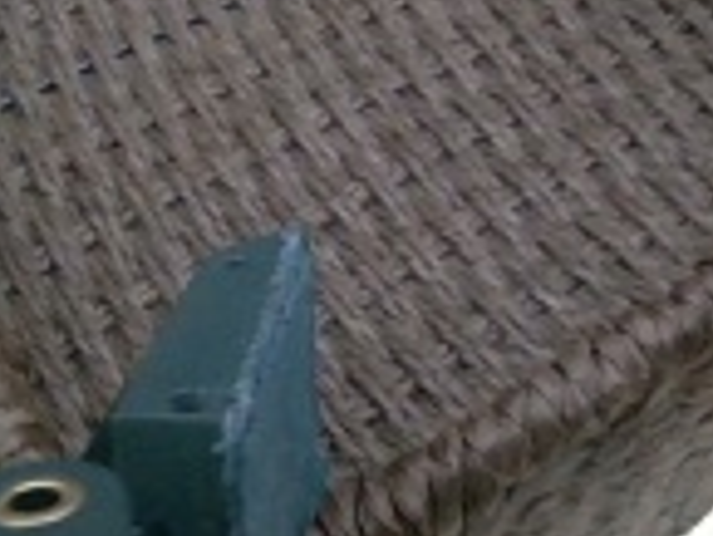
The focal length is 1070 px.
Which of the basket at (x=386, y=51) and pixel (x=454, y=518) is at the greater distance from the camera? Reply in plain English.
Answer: Depth comparison of the basket at (x=386, y=51) and pixel (x=454, y=518): the farther is the basket at (x=386, y=51).
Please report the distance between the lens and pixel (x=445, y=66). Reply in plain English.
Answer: The distance from the camera to pixel (x=445, y=66) comes out to 28.8 centimeters.
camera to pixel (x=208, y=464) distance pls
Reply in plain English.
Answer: The camera sees pixel (x=208, y=464) at a depth of 7.3 centimeters.
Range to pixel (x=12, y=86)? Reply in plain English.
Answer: The depth of pixel (x=12, y=86) is 28.5 centimeters.
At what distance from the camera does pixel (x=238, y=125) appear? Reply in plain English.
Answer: The estimated depth of pixel (x=238, y=125) from the camera is 27.7 centimeters.
